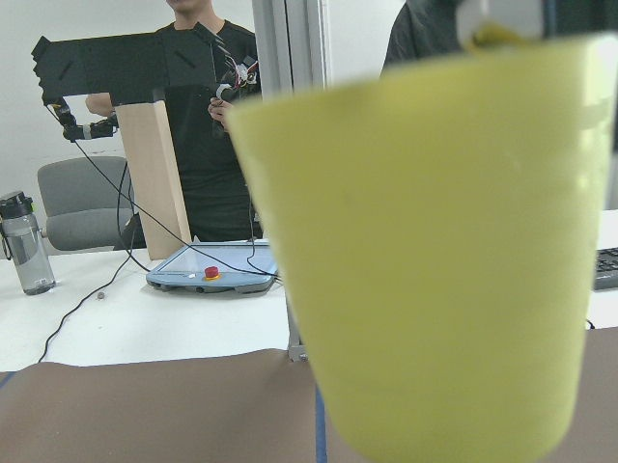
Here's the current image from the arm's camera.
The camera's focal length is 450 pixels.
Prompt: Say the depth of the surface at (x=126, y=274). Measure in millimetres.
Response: 1106 mm.

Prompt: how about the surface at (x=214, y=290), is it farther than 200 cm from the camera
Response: Nope.

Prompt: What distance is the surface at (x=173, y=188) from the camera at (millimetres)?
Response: It's about 1154 mm away.

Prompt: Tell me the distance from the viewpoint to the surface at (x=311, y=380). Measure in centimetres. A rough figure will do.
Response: 52 cm.

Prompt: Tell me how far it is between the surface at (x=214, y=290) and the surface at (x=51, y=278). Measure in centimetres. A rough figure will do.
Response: Around 42 cm.

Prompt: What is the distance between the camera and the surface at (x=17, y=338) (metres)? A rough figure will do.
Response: Its depth is about 0.86 m.

